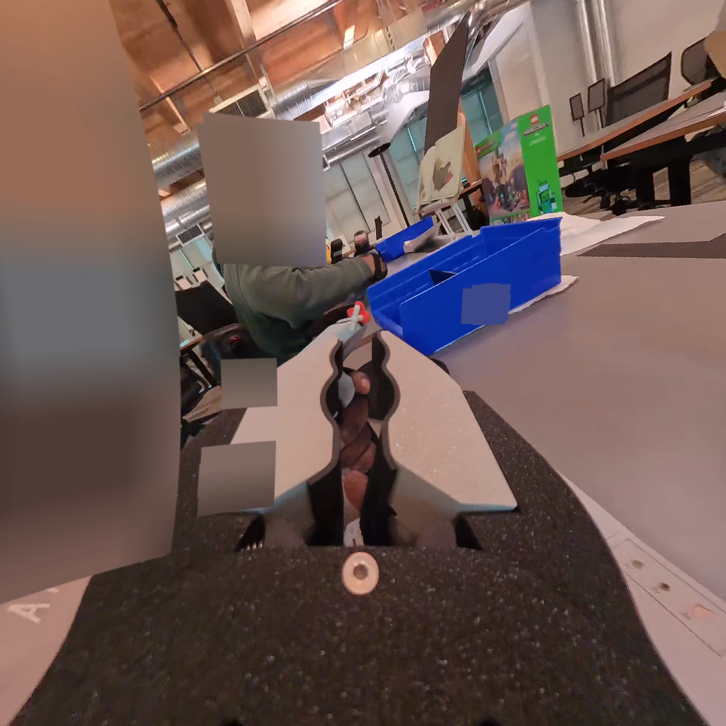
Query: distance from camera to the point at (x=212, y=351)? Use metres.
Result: 0.263 metres
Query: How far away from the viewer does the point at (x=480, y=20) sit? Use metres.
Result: 3.804 metres
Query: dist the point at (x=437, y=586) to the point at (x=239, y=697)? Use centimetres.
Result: 3.0 centimetres
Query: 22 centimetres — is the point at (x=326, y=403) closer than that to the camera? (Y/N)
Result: Y
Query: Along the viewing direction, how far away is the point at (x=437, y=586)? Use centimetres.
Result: 4.8 centimetres
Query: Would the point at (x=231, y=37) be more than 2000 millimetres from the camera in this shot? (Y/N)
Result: Y
